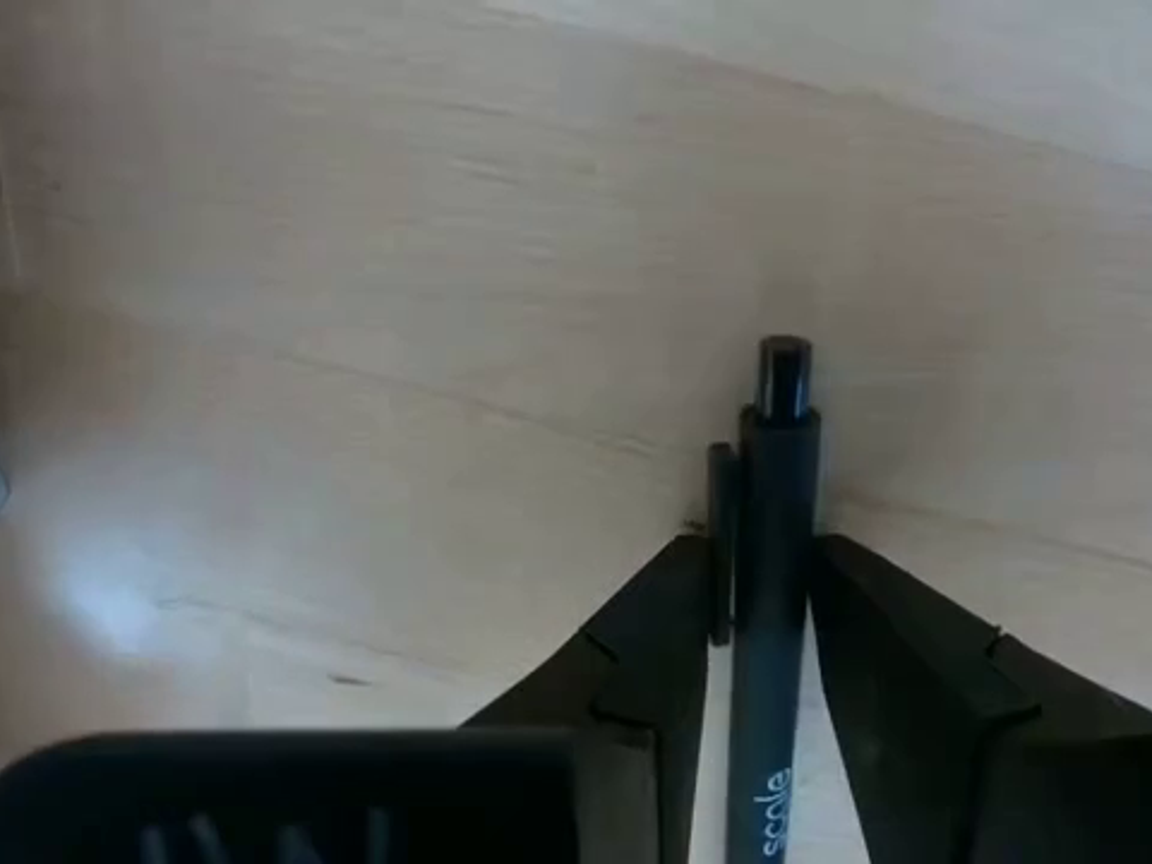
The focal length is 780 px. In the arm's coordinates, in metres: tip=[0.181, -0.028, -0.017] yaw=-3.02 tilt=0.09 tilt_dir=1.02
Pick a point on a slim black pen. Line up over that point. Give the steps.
Slim black pen: pixel (774, 603)
Spot straight below the gripper: (755, 575)
Gap right in the image ≈ 0.003 m
Gap up in the image ≈ 0.001 m
Image right, in the arm's axes = (cos(yaw), sin(yaw)) = (cos(-3.02), sin(-3.02)) = (-0.993, -0.121)
Image up, in the arm's axes = (-sin(yaw), cos(yaw)) = (0.121, -0.993)
Move = gap right · image right + gap up · image up = 0.003 · (-0.993, -0.121) + 0.001 · (0.121, -0.993) = (-0.003, -0.001) m
Target = tip + move = (0.181, -0.028) + (-0.003, -0.001) = (0.178, -0.029) m
Distance to move = √((-0.003)² + (-0.001)²) = 0.003 m
Lined up to begin with (within 0.02 m)? 0.003 < 0.02, so yes
